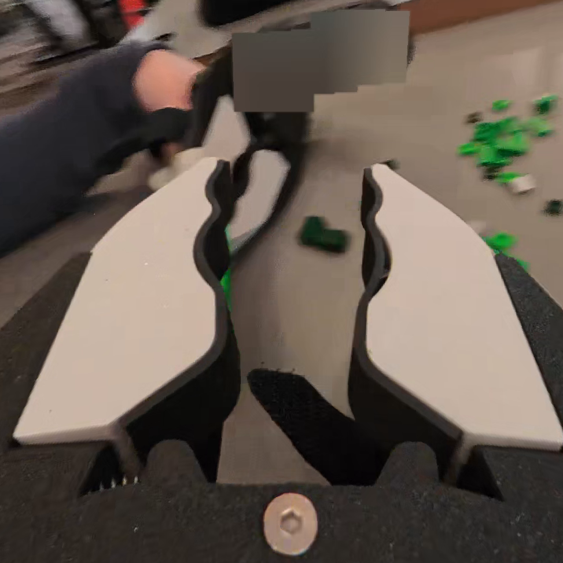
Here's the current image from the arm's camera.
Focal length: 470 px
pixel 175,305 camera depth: 8.3 cm.
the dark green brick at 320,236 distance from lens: 25.3 cm.
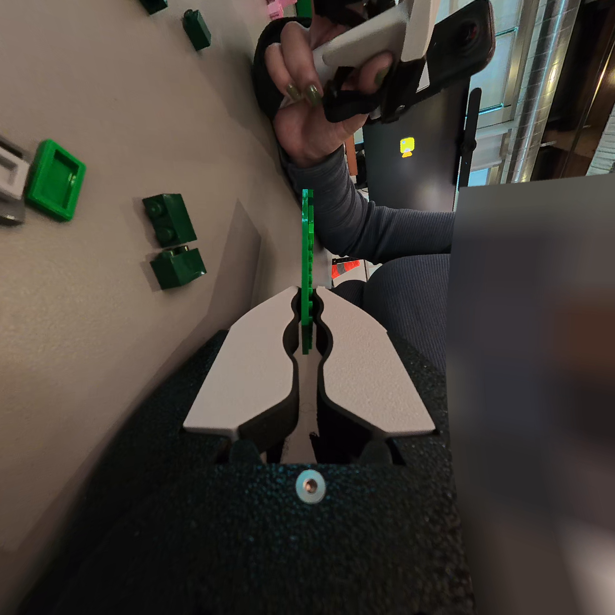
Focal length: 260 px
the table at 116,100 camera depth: 7.9 cm.
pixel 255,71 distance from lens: 20.1 cm.
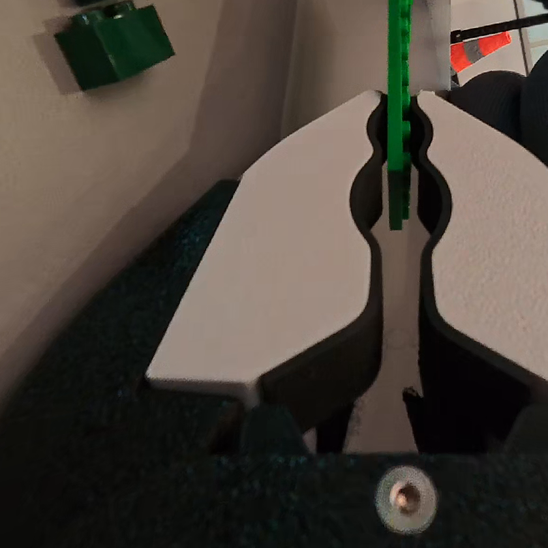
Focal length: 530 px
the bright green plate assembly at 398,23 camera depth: 11.6 cm.
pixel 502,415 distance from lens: 7.2 cm.
